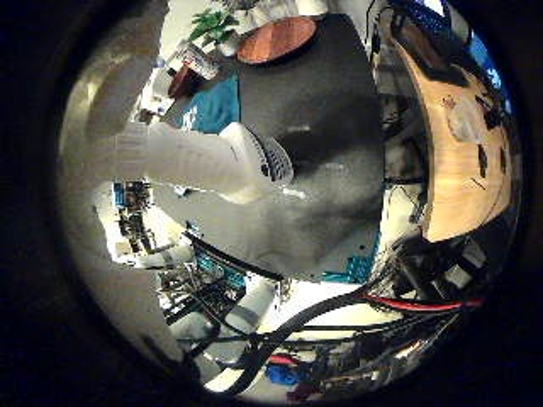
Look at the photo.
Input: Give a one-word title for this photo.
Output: Workspace
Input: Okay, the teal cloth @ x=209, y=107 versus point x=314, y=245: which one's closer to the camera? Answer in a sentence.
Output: Of the teal cloth @ x=209, y=107 and point x=314, y=245, the camera is closer to point x=314, y=245.
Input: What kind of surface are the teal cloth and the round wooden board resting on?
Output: A dark grey tabletop
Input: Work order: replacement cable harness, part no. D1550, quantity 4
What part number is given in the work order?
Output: D1550
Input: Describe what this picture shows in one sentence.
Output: A round fisheye view shows a pale robot arm or gripper part over a dark table with a teal cloth, a round wooden board and a green plant, with cables and a light wooden surface nearby.
